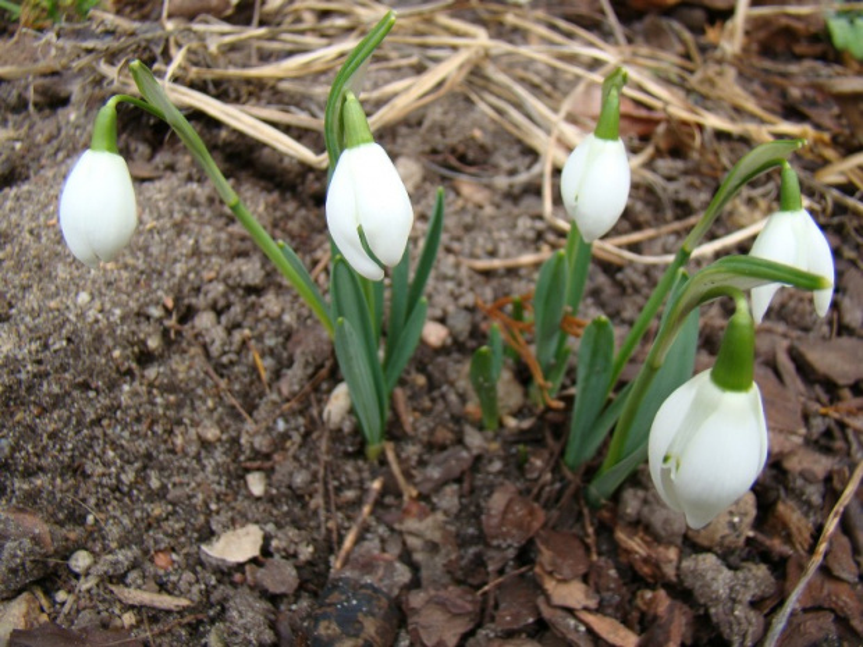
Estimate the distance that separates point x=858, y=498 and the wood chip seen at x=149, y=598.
~16.9 cm
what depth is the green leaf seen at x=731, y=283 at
~21.0 cm
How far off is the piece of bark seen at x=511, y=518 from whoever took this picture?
~27.6 cm
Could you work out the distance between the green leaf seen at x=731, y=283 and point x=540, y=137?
~15.8 cm
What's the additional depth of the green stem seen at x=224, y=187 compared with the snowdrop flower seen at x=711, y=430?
~5.1 cm
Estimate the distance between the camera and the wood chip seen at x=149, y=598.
~25.6 cm
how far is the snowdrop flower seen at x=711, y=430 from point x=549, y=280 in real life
~7.8 cm
